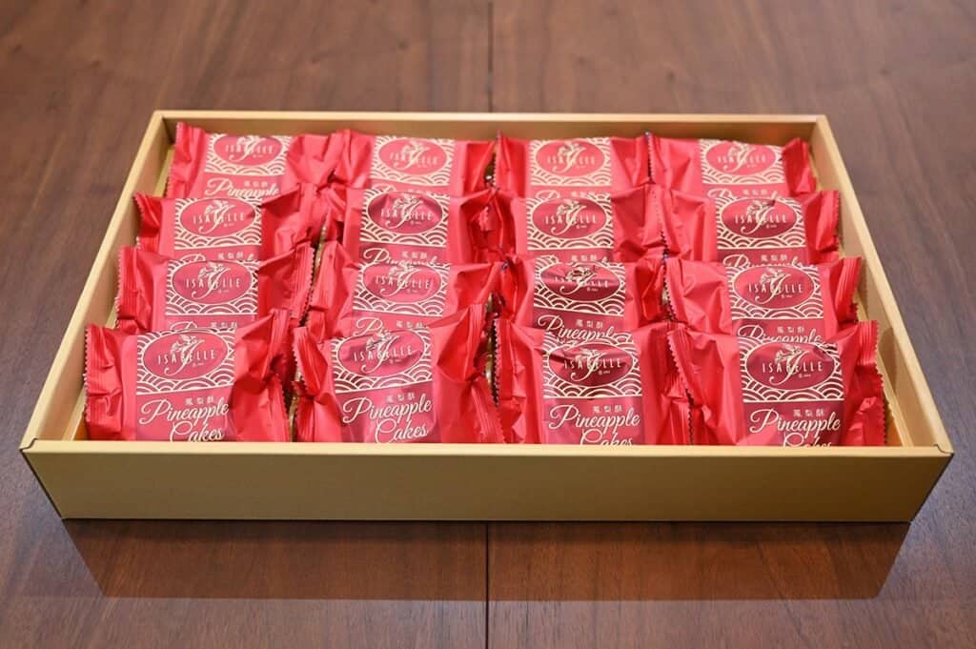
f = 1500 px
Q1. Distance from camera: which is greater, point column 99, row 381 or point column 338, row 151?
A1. Point column 338, row 151.

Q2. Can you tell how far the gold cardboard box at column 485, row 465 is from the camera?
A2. About 0.556 m.

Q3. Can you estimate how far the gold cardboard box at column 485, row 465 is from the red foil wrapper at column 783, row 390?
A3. About 0.126 m.

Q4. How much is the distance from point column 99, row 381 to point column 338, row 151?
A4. About 0.168 m.

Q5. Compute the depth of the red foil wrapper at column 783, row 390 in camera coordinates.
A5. About 0.593 m.

